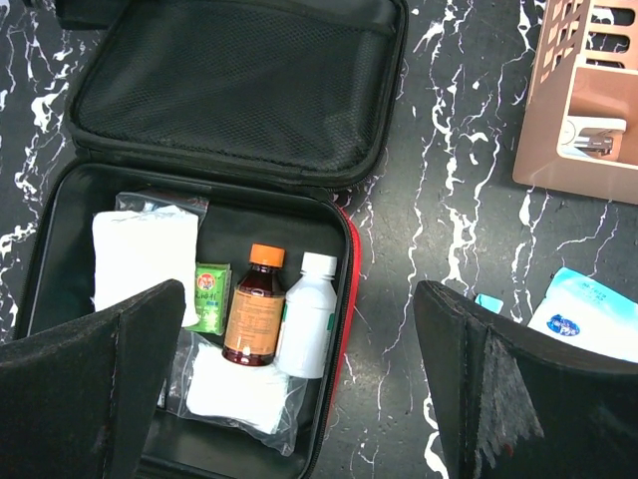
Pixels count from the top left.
Prompt: In this picture, how far from the camera is the white bottle @ (311, 299), in millimetres?
Response: 316 millimeters

Prompt: What's the remaining forward stroke to the brown bottle @ (260, 294), in millimetres?
Response: 91 millimeters

Prompt: How far off are the gripper fingertips from the case @ (251, 105), in millimetres?
Response: 202 millimeters

